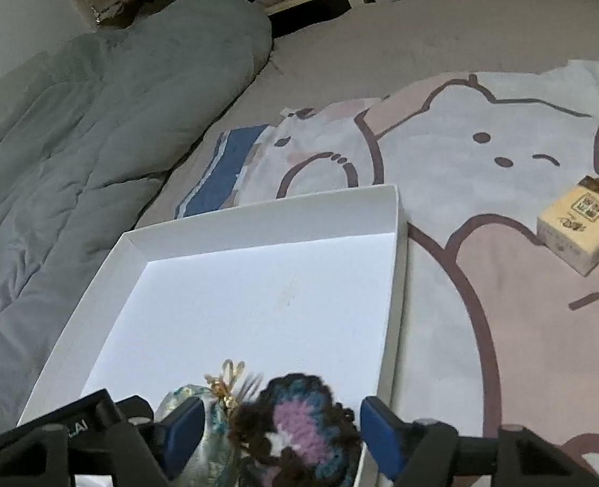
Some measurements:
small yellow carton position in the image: [586, 224]
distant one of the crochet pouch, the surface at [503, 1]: surface at [503, 1]
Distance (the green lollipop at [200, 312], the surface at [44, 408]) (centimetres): no green lollipop in this image
